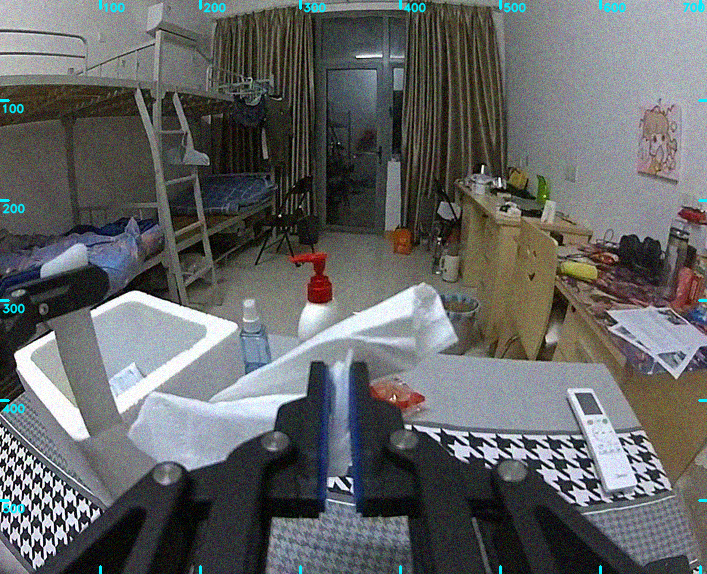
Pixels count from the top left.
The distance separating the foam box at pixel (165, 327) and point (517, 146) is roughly 3.4 metres.
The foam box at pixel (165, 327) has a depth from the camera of 0.3 metres.
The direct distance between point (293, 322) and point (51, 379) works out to 1.9 metres.
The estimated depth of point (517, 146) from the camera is 2.9 metres.
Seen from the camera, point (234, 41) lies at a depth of 3.3 metres.
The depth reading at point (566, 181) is 1.9 metres.
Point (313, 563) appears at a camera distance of 0.2 metres.
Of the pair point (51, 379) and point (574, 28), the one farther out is point (574, 28).
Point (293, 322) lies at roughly 2.1 metres from the camera.
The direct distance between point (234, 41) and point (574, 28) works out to 3.6 metres.
